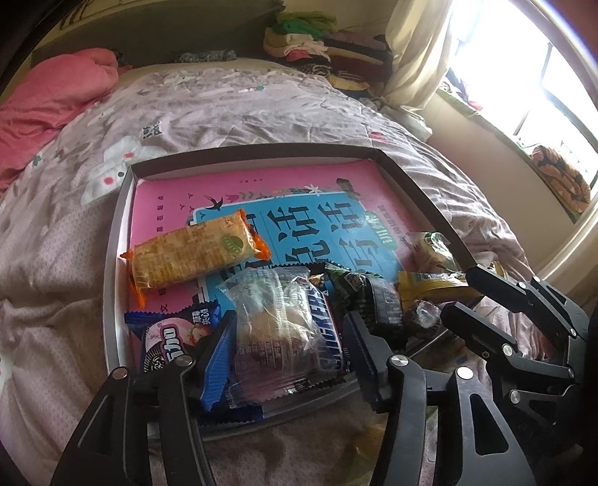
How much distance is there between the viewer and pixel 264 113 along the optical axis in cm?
38.6

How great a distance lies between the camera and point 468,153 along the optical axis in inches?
45.68

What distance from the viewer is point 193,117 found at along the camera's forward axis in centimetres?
32.5

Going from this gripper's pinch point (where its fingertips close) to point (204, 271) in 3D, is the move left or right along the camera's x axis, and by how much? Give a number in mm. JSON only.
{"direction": "left", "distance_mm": 55}

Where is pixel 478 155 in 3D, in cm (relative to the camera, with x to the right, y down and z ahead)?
(126.6, -69.1, 109.5)

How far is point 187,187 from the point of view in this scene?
20.0 cm

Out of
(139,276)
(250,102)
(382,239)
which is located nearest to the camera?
(139,276)

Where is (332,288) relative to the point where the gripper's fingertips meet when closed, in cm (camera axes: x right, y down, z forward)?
(2.5, -1.4, 1.8)

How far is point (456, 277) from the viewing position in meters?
0.160

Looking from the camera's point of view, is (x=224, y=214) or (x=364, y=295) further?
(x=224, y=214)

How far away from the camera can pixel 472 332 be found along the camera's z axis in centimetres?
9.6

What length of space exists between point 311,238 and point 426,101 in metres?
1.604

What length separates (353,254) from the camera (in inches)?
7.60

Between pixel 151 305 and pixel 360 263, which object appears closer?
pixel 151 305

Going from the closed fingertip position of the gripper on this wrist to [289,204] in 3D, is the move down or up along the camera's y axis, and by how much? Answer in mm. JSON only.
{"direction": "up", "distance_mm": 83}

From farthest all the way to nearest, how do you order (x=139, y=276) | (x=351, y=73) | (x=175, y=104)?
1. (x=351, y=73)
2. (x=175, y=104)
3. (x=139, y=276)

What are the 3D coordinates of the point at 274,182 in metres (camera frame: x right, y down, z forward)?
(-0.020, -0.075, 0.229)

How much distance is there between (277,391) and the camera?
10.0cm

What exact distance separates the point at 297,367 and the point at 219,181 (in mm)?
186

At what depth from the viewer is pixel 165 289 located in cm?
14.1

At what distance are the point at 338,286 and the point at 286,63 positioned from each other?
65.20 inches

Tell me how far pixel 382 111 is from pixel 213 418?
64.40 inches

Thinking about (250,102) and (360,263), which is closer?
(360,263)

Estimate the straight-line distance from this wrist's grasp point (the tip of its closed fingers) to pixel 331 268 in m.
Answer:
0.045

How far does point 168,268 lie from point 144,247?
25mm

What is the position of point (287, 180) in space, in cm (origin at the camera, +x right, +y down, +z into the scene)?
(-0.7, -8.0, 23.6)

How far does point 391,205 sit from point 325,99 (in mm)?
512
